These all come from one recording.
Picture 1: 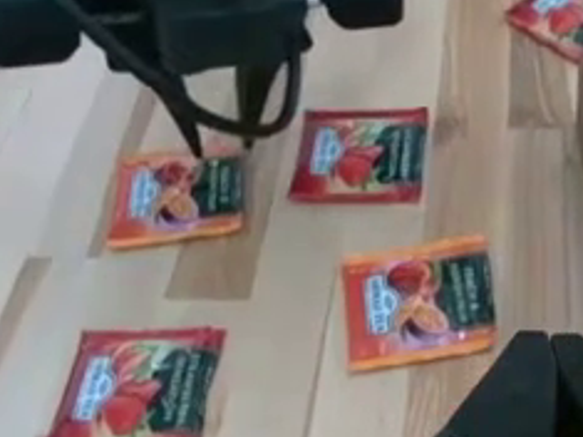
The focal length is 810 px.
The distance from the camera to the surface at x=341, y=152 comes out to 47 centimetres.
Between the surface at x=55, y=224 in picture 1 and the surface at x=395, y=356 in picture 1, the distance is 22 centimetres.
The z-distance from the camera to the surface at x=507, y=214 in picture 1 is 42 centimetres.
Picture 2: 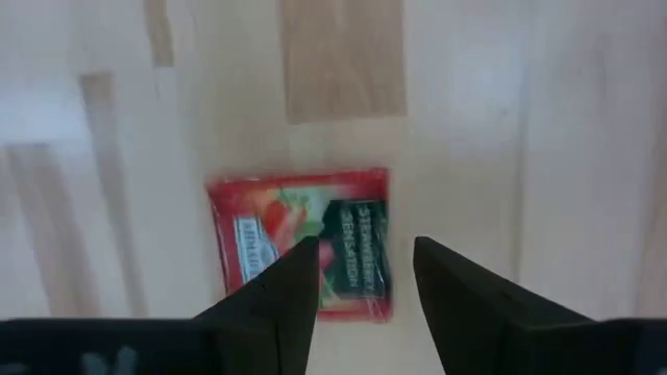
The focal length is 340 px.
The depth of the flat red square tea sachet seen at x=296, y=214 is 13 centimetres.
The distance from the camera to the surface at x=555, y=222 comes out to 13 centimetres.
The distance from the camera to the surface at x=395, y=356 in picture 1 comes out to 39 centimetres.
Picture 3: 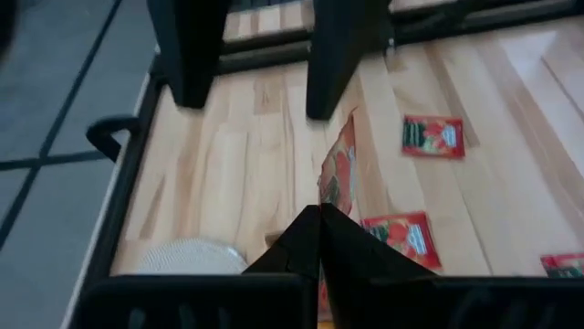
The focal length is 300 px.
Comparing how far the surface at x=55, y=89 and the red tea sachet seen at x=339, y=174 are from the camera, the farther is the surface at x=55, y=89.
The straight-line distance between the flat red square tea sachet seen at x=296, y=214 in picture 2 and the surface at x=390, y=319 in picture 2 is 6 centimetres.
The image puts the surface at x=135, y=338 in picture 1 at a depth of 43 centimetres.
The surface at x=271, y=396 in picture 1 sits 39 centimetres from the camera.
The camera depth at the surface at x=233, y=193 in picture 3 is 41 centimetres.
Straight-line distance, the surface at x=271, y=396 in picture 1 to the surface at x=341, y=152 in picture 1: 15 centimetres.
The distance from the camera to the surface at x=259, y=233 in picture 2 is 14 centimetres.
